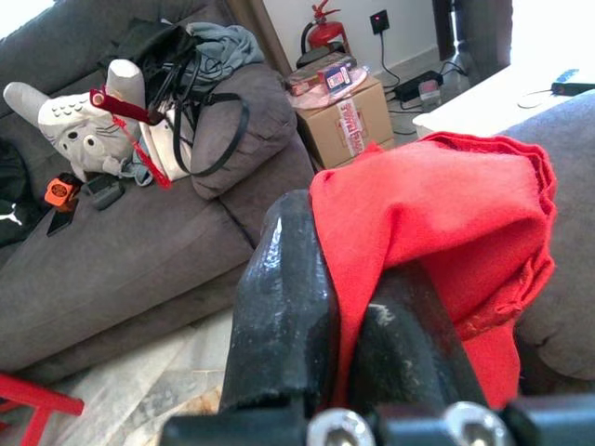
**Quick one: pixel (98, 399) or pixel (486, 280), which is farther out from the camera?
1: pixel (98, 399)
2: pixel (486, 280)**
1

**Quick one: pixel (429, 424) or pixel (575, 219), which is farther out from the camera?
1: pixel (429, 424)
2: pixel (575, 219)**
2

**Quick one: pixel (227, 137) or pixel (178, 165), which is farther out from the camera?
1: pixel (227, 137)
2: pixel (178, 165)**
2

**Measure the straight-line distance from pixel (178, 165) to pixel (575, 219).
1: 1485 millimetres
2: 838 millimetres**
2

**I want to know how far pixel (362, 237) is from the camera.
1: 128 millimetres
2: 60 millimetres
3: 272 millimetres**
2

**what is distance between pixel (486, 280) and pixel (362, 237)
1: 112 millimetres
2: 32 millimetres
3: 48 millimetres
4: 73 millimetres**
2

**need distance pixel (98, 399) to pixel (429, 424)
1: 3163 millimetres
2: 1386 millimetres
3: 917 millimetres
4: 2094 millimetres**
2

